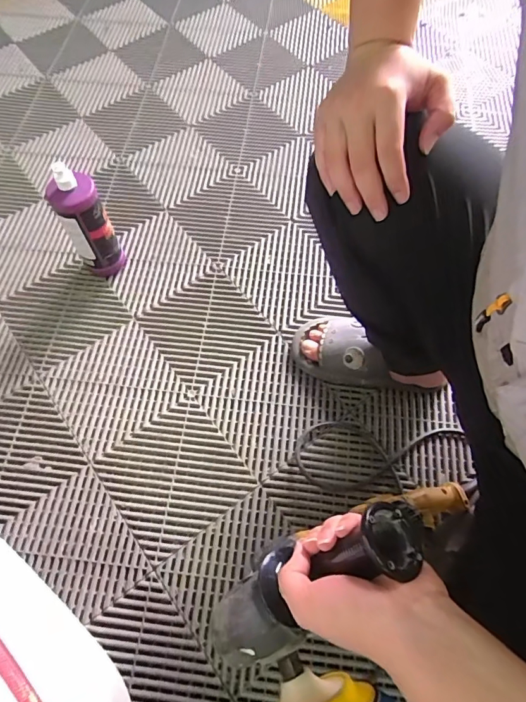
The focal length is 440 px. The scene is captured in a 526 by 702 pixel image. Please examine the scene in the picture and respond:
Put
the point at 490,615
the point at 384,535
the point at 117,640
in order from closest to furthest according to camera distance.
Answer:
1. the point at 384,535
2. the point at 490,615
3. the point at 117,640

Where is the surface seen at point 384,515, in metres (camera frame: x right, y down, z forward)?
(0.092, 0.125, 0.333)

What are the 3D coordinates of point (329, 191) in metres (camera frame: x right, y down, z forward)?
(0.065, -0.157, 0.432)

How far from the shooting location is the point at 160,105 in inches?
46.44

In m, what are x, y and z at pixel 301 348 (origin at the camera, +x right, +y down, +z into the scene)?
(0.070, -0.004, 0.802)

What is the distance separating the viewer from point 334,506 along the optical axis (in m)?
0.72

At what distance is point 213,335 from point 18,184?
2.132ft

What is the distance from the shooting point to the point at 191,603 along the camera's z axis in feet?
2.17

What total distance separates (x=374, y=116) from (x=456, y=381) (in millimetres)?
348

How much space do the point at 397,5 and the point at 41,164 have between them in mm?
987

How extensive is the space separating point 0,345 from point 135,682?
0.63m

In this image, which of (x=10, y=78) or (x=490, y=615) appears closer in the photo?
(x=490, y=615)

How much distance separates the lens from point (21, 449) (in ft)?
2.49

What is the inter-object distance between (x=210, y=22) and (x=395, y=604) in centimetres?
158.2

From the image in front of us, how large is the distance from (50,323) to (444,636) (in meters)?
0.84

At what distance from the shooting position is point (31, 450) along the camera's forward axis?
75.8 centimetres

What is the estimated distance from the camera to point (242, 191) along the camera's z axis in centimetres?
103.6

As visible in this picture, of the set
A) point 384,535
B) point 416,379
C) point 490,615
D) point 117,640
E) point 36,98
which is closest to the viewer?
point 384,535

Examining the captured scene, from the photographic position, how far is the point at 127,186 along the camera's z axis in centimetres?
105.2

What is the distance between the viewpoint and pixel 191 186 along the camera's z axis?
3.414 ft

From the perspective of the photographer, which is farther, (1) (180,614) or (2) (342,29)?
(2) (342,29)

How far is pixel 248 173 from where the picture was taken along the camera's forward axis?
1.06m

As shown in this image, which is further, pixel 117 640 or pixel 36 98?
pixel 36 98
